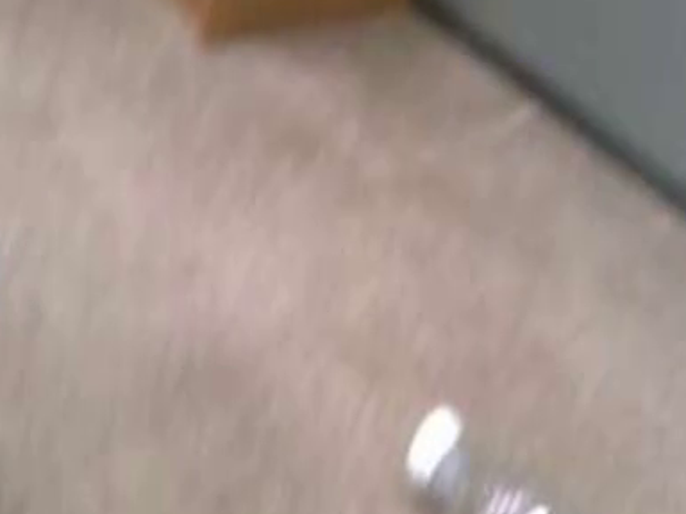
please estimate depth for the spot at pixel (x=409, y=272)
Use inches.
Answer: About 27.5 inches
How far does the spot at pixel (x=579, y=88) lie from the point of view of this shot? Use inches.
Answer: About 39.1 inches
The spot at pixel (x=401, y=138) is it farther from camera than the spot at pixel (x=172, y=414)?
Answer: Yes
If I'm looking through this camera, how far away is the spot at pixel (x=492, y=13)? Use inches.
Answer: About 41.1 inches
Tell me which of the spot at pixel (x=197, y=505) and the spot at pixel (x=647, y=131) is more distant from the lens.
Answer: The spot at pixel (x=647, y=131)
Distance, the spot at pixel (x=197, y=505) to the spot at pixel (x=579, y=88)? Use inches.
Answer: About 26.1 inches
